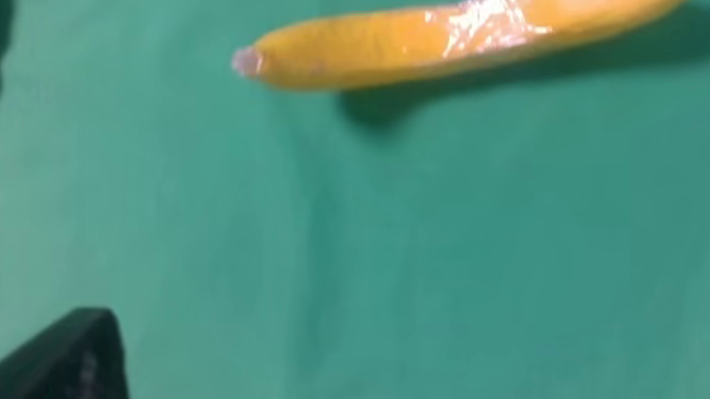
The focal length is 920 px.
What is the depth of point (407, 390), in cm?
39.3
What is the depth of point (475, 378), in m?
0.388
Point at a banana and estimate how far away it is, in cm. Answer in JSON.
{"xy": [596, 0], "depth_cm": 35.9}
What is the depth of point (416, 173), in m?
0.407
